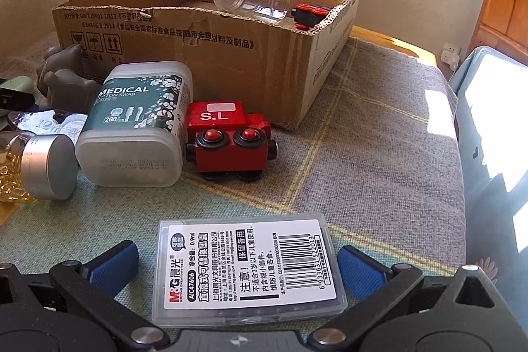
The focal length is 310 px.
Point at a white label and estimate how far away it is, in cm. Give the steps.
Location: (261, 263)
Edge pixels: (166, 268), (328, 261)
Size in pixels = √((328 - 166)² + (268 - 261)²) = 162 px
Physical size ≈ 7.7 cm
Distance from the camera = focal length × physical size / size in pixels = 310 × 7.7 / 162 = 14.7 cm
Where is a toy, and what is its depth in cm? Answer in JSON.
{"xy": [227, 138], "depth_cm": 17.3}
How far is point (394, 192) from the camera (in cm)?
18.8
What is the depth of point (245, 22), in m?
0.175
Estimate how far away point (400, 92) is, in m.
0.282
